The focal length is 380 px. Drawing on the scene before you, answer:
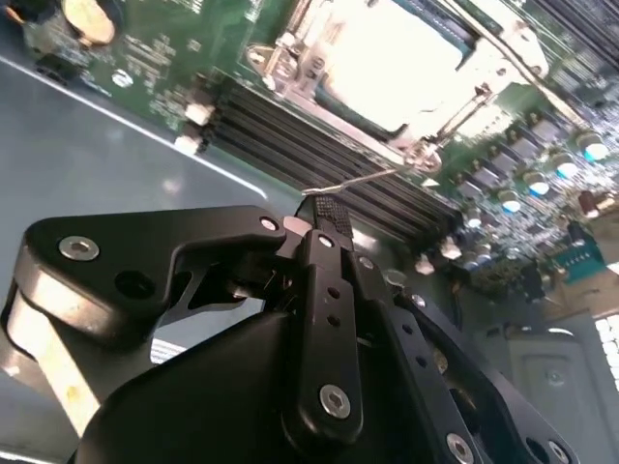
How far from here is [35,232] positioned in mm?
67

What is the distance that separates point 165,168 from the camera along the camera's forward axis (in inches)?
7.41

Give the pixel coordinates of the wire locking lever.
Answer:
(358,179)

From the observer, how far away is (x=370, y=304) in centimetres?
10.0

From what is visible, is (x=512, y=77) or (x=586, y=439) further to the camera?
(x=586, y=439)

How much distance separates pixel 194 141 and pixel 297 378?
144mm

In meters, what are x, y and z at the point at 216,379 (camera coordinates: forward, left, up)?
(0.065, 0.016, -0.025)

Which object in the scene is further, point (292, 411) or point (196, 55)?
point (196, 55)

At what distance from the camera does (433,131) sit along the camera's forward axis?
0.17m

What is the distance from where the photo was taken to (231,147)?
0.643 ft

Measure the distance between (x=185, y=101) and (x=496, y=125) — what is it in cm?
14.3

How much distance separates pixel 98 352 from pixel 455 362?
0.09 metres

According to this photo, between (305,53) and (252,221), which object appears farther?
(305,53)

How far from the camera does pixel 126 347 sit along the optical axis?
68 mm

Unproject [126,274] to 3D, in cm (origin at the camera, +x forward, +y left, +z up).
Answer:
(7.1, 3.4, -0.8)

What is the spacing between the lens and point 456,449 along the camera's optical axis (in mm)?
64

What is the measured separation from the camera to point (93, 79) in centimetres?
18.4
